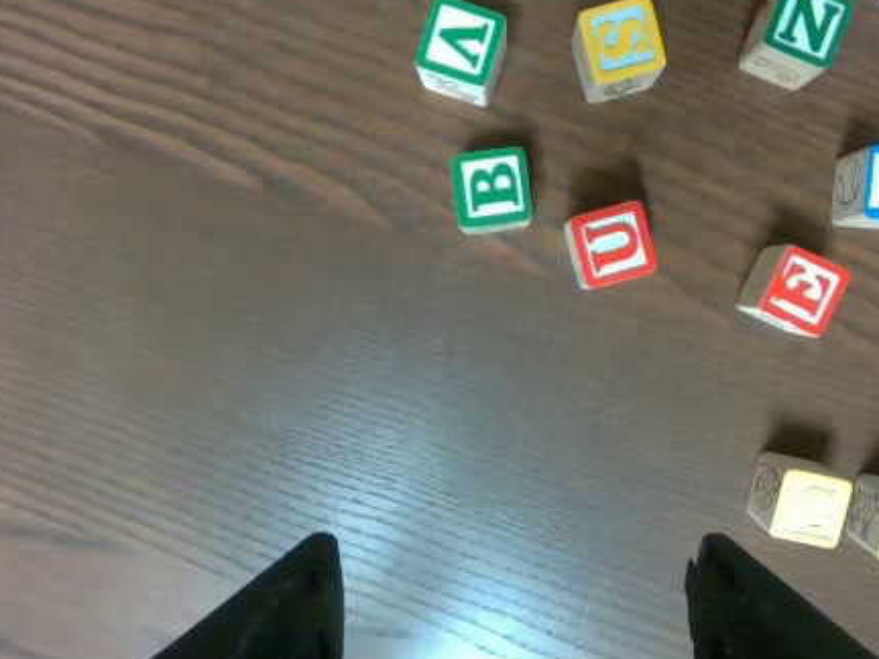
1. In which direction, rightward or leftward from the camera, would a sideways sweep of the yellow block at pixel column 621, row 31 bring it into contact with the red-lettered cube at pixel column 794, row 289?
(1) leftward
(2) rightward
2
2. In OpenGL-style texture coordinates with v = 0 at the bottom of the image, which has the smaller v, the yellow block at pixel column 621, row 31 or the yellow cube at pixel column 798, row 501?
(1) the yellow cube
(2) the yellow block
1
